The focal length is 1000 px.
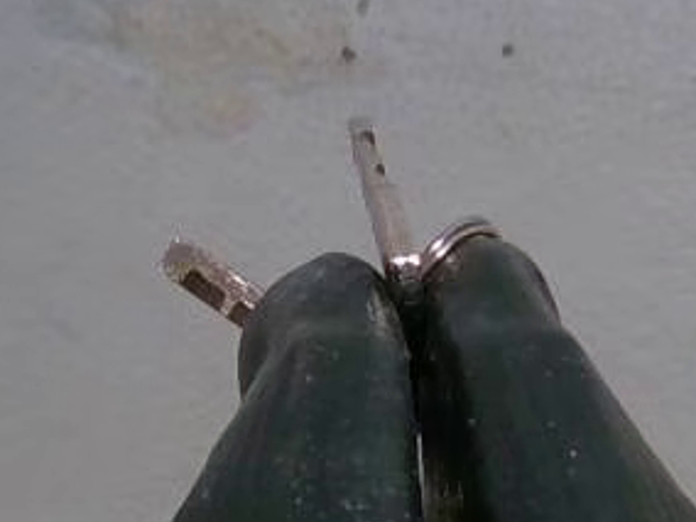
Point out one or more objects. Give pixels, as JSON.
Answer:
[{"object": "keys", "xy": [383, 216]}]

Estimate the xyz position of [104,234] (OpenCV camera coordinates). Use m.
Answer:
(-0.095, -0.011, 0.389)

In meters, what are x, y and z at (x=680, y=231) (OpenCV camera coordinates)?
(0.117, -0.011, 0.353)

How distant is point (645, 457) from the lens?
6.8cm

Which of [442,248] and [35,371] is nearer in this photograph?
[442,248]

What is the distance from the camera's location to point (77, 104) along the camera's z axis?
36.9 cm

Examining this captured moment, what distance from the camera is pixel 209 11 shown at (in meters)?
0.347

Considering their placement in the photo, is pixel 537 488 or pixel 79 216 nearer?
pixel 537 488

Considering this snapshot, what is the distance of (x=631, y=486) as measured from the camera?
0.211 ft

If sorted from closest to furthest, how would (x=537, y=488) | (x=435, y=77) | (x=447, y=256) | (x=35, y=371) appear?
(x=537, y=488), (x=447, y=256), (x=435, y=77), (x=35, y=371)

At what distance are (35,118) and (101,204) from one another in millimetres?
40

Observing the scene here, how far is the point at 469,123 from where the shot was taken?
1.146ft

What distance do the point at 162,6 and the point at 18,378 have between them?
0.174 metres

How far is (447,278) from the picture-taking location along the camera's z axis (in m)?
0.092

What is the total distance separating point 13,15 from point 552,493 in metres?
0.340

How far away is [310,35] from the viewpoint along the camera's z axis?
34.5 centimetres

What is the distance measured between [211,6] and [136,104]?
0.048 m

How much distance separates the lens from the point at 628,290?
0.365m
